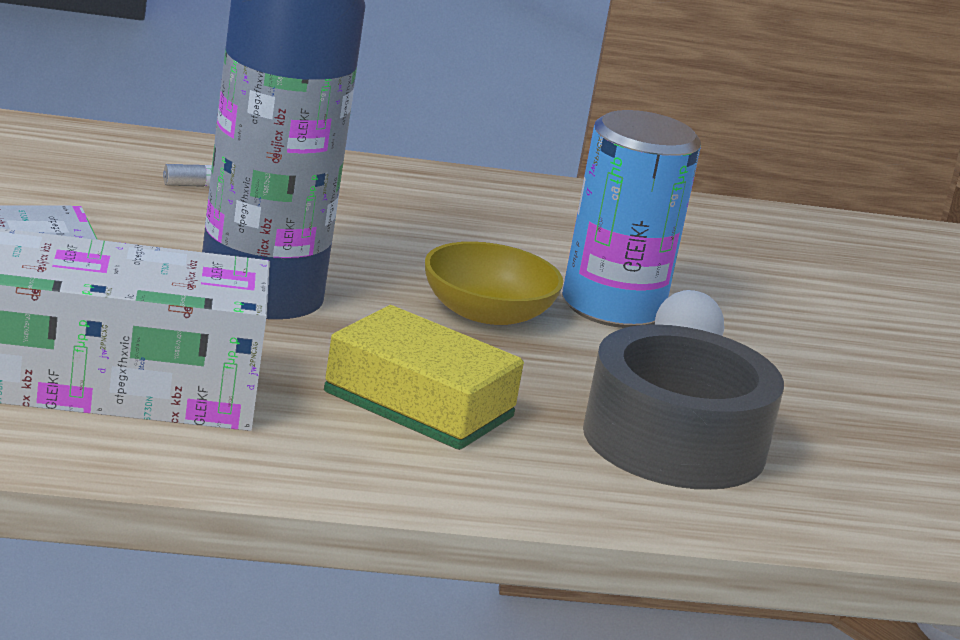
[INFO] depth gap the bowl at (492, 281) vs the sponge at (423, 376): 0.196 metres
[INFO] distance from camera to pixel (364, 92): 4.229 metres
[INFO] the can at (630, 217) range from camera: 1.322 metres
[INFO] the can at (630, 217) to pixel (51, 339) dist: 0.373 metres
